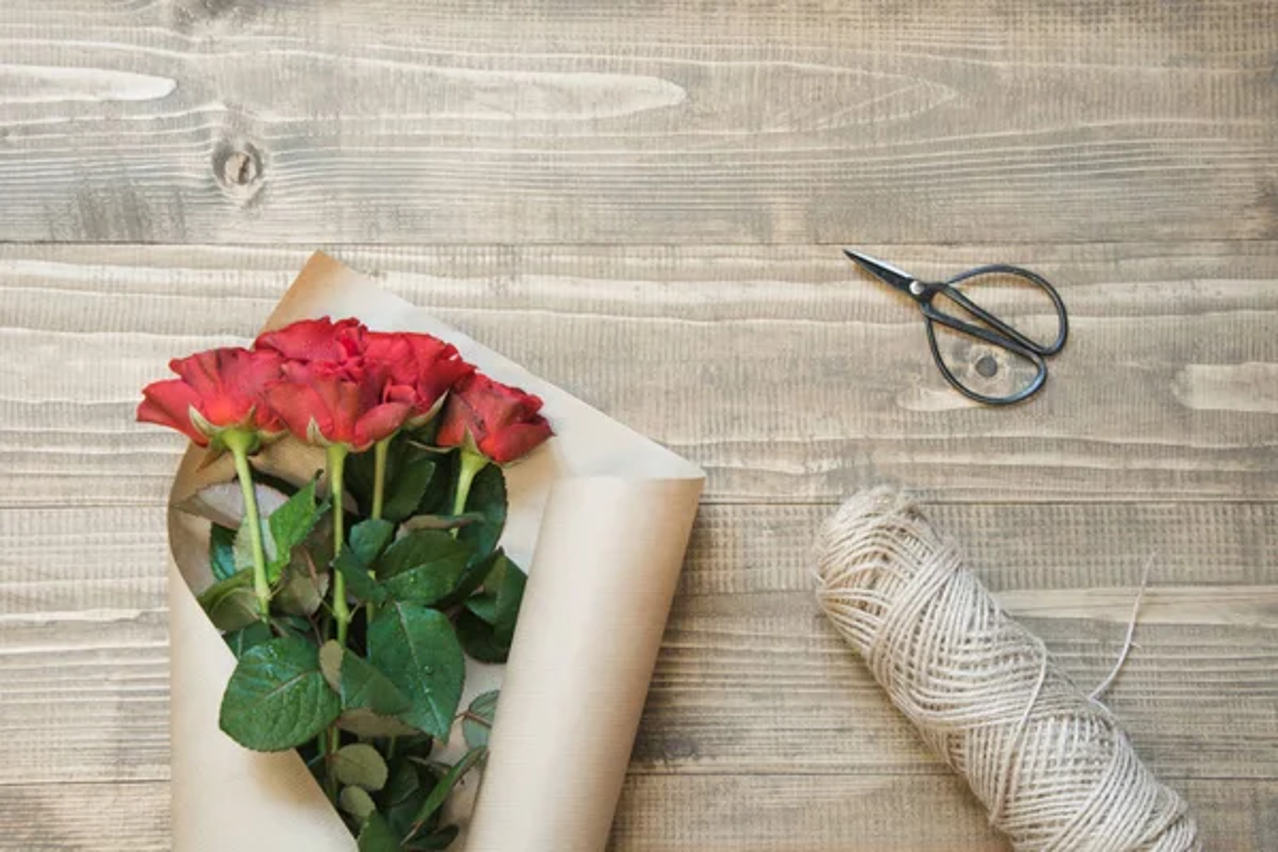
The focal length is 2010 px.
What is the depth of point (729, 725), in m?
1.034
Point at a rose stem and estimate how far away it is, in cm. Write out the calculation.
Position in the image: (337, 576)
Endpoints: (333, 793), (337, 444)
Apparent size = √((337 - 333)² + (793 - 444)²) = 349 px
Physical size ≈ 15.9 cm
Depth = focal length · physical size / apparent size = 2010 · 15.9 / 349 = 91.6 cm
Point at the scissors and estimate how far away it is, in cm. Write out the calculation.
Position in the image: (976, 312)
Endpoints: (844, 250), (1046, 365)
Apparent size = √((1046 - 844)² + (365 - 250)²) = 232 px
Physical size ≈ 12.2 cm
Depth = focal length · physical size / apparent size = 2010 · 12.2 / 232 = 105.7 cm
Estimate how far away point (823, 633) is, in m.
1.040
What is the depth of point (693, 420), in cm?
105.3
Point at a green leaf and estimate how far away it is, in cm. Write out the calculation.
Position in the image: (420, 663)
Endpoints: (395, 603), (446, 735)
Apparent size = √((446 - 395)² + (735 - 603)²) = 142 px
Physical size ≈ 6.4 cm
Depth = focal length · physical size / apparent size = 2010 · 6.4 / 142 = 90.6 cm
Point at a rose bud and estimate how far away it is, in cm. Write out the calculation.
Position in the image: (339, 403)
Endpoints: (267, 395), (412, 412)
Apparent size = √((412 - 267)² + (412 - 395)²) = 146 px
Physical size ≈ 6.5 cm
Depth = focal length · physical size / apparent size = 2010 · 6.5 / 146 = 89.5 cm
